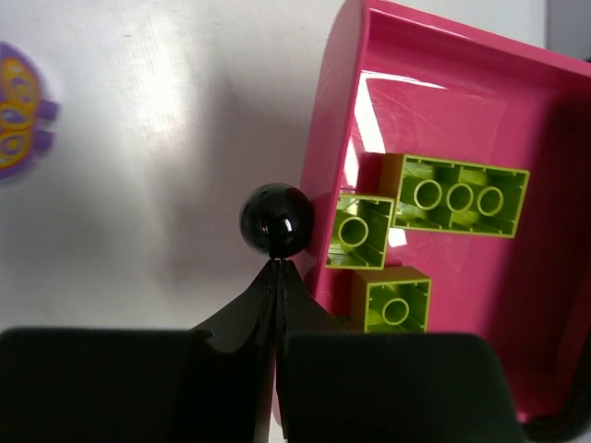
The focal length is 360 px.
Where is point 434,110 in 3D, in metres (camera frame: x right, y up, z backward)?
(0.062, 0.052, -0.160)

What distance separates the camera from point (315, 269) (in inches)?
5.24

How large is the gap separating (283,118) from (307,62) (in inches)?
1.71

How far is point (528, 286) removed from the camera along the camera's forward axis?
189 mm

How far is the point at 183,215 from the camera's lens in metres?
0.243

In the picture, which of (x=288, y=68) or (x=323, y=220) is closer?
(x=323, y=220)

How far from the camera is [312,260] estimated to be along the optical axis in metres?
0.137

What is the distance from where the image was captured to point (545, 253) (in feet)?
0.610

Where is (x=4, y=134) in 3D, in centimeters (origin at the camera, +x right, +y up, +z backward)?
(-13.5, 4.3, -16.6)

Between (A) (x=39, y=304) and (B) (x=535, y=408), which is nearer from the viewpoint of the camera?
(B) (x=535, y=408)

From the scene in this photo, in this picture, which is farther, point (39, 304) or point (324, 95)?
point (39, 304)

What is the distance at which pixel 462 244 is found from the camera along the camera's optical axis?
0.585 feet

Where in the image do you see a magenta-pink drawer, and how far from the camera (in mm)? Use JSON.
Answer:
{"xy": [434, 129], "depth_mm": 163}

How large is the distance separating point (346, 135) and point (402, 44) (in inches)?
2.02

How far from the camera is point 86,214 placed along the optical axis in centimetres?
21.7

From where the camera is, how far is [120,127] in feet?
0.700

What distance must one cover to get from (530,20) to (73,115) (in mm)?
402

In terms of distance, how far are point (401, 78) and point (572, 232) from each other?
0.123m
